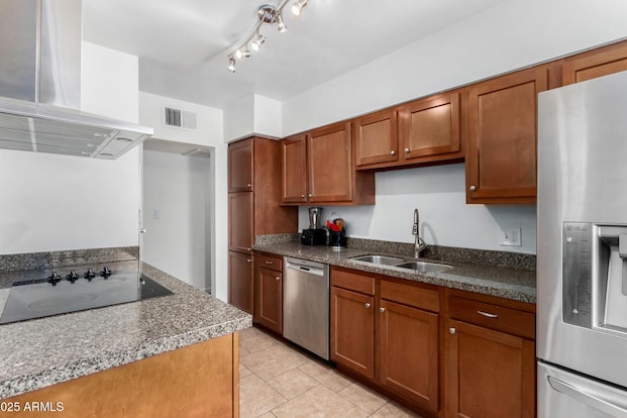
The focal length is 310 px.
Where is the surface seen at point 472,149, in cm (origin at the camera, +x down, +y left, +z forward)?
(-36, -97, 186)

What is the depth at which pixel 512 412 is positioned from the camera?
1.43 meters

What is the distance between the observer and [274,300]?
9.75ft

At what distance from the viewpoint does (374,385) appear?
2.13 metres

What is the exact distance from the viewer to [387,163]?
238 centimetres

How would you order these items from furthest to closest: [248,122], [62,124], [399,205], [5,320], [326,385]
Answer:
[248,122] → [399,205] → [326,385] → [62,124] → [5,320]

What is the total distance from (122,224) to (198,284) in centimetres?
239

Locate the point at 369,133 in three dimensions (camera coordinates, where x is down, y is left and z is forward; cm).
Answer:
(-62, -46, 251)

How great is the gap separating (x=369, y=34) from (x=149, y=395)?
2.34 m

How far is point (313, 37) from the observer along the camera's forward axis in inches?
86.6

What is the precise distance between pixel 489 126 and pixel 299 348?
2.32m

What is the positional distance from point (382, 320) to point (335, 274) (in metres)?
0.49

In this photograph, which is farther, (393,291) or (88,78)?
(88,78)

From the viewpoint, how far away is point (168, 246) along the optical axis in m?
4.28

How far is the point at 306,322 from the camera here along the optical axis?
2.59m

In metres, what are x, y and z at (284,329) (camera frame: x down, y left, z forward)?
(1.12, 0.27, 2.84)

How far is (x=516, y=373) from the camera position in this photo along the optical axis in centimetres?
142

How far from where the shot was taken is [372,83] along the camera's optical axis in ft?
8.28

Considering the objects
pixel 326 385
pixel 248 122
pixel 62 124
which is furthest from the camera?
pixel 248 122

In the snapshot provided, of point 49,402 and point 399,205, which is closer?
point 49,402

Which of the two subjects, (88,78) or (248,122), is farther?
(248,122)

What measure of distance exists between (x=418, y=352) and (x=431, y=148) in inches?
51.7

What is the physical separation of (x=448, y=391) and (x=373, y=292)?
0.68 meters
